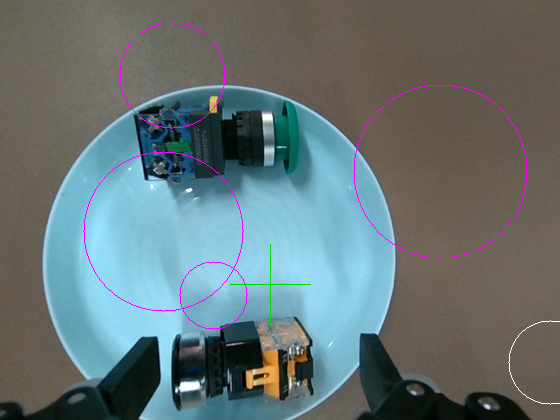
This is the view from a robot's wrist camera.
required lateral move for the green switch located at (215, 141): left
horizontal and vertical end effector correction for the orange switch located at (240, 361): 10 millimeters left / 8 millimeters down
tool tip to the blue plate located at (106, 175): 124 millimeters
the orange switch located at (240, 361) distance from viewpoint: 162 millimeters
